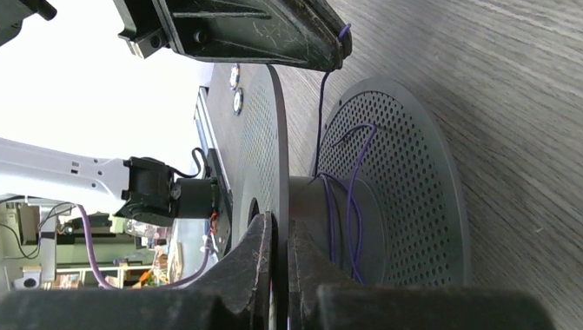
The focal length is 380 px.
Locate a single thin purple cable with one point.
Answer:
[319,128]

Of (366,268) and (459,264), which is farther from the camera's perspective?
(366,268)

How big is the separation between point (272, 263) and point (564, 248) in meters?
0.113

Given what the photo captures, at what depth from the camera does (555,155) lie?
14.4cm

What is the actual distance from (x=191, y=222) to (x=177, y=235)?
0.192m

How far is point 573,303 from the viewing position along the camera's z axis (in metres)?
0.133

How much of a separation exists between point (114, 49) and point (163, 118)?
0.564 ft

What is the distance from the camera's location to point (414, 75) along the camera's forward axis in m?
0.217

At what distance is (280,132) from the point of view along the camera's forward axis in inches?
5.33

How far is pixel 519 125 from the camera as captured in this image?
0.158 m

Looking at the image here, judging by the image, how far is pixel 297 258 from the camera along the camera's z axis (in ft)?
0.316

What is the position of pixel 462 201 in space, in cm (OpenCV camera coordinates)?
(7.0, 1.5, 15.4)

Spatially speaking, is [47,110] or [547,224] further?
[47,110]

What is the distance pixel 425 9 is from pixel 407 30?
0.051 feet

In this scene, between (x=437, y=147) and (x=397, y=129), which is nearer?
(x=437, y=147)

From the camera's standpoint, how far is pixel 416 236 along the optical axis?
0.174 m

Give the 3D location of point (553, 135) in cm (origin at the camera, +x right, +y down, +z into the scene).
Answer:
(10.1, -1.1, 14.5)

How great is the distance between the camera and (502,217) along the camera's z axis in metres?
0.161
